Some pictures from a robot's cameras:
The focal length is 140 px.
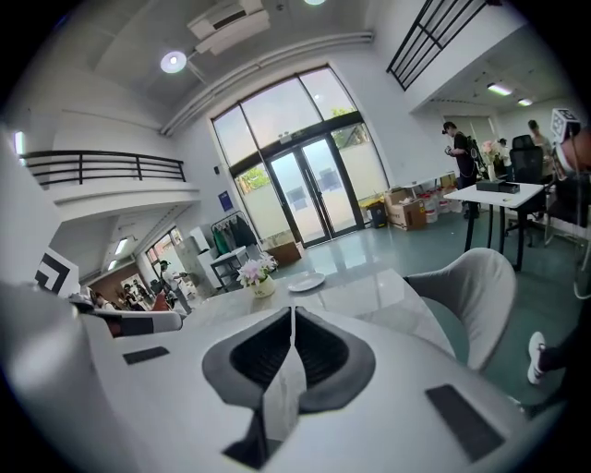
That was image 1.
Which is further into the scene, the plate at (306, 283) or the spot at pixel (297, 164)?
spot at pixel (297, 164)

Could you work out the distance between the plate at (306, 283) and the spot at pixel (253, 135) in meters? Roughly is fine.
3.7

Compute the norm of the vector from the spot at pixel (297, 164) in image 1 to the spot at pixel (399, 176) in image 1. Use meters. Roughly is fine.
2.3

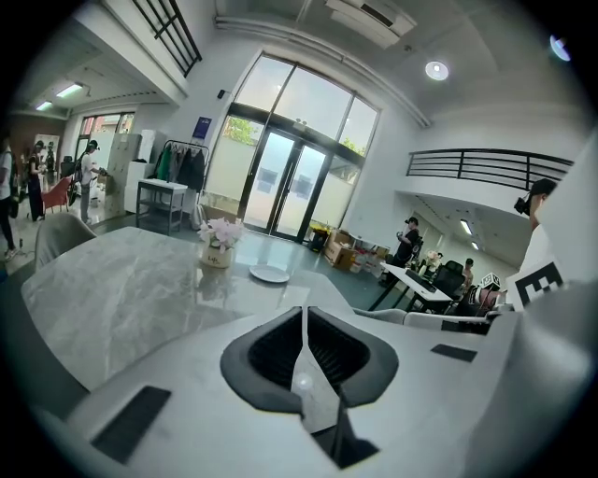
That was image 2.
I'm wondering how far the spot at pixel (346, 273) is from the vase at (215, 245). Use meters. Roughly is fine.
2.8

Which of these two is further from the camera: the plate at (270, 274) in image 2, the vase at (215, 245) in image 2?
plate

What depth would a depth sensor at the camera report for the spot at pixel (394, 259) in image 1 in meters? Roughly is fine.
1.6

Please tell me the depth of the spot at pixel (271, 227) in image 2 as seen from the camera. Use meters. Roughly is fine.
3.2

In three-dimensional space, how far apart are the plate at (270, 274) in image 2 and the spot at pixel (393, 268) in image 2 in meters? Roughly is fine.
1.5

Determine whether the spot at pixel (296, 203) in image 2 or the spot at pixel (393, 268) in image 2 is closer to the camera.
spot at pixel (393, 268) in image 2

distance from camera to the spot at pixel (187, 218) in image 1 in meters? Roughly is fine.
3.3

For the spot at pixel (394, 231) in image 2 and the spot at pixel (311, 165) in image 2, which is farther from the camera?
spot at pixel (394, 231) in image 2

